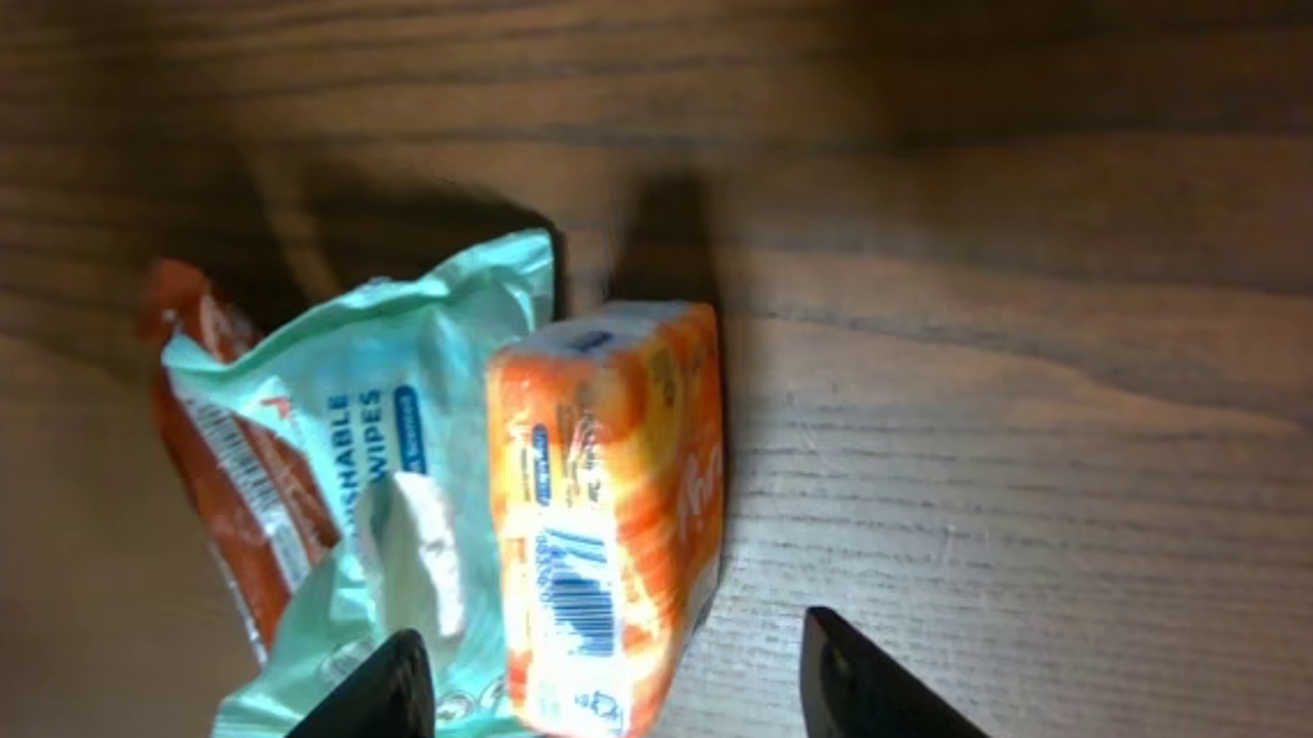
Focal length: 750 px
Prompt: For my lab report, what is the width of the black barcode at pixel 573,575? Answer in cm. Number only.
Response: 1.2

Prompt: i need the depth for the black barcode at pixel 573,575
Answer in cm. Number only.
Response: 12.2

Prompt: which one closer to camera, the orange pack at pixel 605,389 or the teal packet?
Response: orange pack

